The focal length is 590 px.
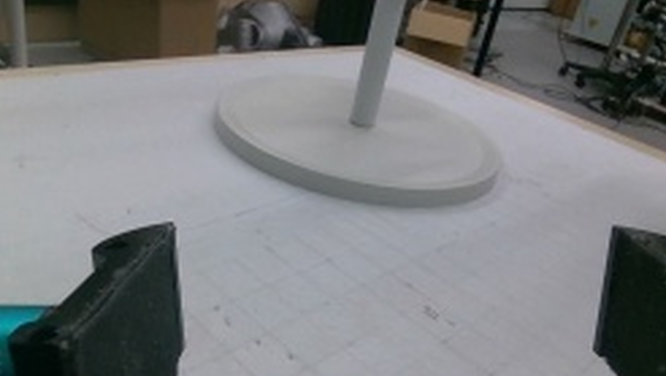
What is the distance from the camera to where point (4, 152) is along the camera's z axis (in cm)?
32.6

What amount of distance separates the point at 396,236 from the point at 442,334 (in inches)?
3.15

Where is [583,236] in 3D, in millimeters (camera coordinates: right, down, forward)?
(157, 31, 367)

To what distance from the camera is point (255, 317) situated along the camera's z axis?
240 millimetres

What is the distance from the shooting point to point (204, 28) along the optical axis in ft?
7.479

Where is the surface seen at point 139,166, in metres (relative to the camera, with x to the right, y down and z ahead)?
(-0.111, -0.012, 0.339)

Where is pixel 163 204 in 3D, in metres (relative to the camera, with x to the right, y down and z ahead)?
(-0.088, 0.009, 0.306)

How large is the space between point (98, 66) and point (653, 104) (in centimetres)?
312.2

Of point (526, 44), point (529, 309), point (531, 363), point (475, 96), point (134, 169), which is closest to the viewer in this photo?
point (531, 363)

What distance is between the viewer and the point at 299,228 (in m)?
0.311

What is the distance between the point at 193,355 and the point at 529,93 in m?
3.003

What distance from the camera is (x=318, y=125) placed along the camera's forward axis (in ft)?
1.359

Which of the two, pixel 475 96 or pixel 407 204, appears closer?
pixel 407 204

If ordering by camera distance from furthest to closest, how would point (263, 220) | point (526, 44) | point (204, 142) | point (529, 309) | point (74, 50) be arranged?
point (526, 44) → point (74, 50) → point (204, 142) → point (263, 220) → point (529, 309)

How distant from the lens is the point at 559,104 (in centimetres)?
291.3

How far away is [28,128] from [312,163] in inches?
6.78

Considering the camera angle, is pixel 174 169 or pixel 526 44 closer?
pixel 174 169

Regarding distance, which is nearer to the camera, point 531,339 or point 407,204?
point 531,339

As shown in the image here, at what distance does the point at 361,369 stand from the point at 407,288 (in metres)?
0.065

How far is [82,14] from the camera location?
235.3 cm

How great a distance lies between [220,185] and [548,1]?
4.546m

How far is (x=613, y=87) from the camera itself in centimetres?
321.2

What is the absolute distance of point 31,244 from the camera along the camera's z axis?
0.841 ft
